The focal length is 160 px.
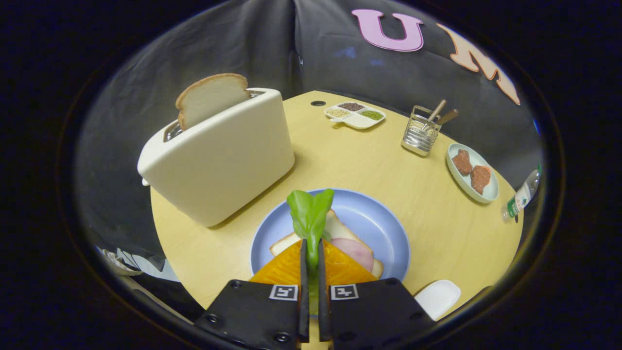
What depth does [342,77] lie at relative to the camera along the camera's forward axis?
562mm

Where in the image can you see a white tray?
[437,297]

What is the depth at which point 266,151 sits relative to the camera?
21.9cm

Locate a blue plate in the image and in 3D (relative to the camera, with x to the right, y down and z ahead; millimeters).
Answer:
(384, 228), at (98, 78, 204)

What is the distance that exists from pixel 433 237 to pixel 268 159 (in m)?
0.313

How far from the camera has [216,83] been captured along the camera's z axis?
0.119m

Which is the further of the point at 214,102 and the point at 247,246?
the point at 247,246

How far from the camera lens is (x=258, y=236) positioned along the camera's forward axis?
7.37 inches

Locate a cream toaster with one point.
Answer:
(218,160)

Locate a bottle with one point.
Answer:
(521, 195)

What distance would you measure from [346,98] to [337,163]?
430mm

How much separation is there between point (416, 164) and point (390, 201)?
0.445 ft

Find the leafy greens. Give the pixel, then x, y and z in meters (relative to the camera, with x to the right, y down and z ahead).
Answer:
[309,214], at (-0.005, 0.036, 0.149)

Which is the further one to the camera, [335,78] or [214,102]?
[335,78]

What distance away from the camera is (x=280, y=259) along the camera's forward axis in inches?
4.14

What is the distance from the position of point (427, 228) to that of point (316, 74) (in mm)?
826

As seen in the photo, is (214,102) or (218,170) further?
(218,170)

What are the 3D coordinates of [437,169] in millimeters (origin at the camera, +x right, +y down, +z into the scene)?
(284, -30, 293)

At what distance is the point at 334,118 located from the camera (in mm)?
403

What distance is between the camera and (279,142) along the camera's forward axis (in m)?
0.229

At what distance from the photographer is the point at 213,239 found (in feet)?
0.709

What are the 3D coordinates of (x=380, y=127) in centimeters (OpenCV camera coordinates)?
(18.3, -17.4, 40.2)
